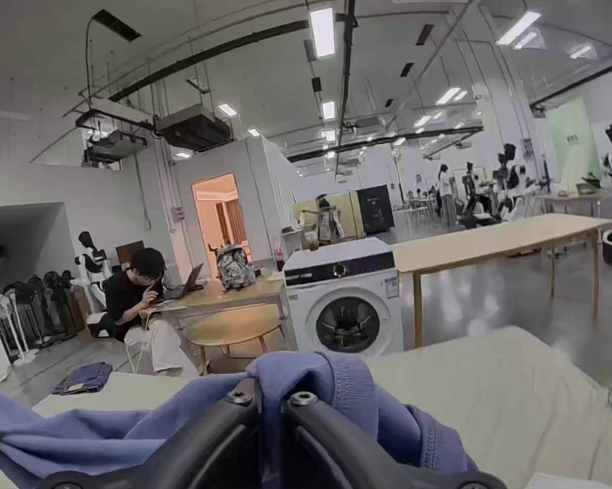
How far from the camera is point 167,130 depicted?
4927 mm

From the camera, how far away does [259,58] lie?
242.09 inches

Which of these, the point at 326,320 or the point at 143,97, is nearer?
the point at 326,320

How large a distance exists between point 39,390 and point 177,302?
2.299 meters

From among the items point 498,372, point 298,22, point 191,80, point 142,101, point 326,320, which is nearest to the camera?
point 498,372

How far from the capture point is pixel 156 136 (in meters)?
5.603

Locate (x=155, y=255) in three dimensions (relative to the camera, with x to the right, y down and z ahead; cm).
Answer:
(-95.3, 6.3, 161.9)

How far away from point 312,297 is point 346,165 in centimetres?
735.3

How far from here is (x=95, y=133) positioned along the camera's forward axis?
178.09 inches

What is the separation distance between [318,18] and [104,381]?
4051 millimetres

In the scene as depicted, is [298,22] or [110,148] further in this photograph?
[110,148]

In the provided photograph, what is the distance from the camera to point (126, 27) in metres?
3.502

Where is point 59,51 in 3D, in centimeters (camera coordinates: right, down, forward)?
(-441.4, -378.8, 303.5)

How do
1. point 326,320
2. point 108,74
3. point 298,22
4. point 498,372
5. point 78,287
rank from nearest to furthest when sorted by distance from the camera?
point 498,372 → point 326,320 → point 298,22 → point 78,287 → point 108,74

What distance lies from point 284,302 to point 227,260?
0.488 m

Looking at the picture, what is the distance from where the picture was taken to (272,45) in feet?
18.911

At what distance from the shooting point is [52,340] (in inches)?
126.26

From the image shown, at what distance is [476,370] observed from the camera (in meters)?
0.717

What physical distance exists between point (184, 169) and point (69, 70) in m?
3.796

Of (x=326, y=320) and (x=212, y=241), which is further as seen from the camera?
(x=212, y=241)

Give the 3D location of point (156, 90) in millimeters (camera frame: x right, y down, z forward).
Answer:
(-3442, -3790, 5491)

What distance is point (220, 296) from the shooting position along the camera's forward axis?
5.492 ft

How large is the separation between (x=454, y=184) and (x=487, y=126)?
1852mm
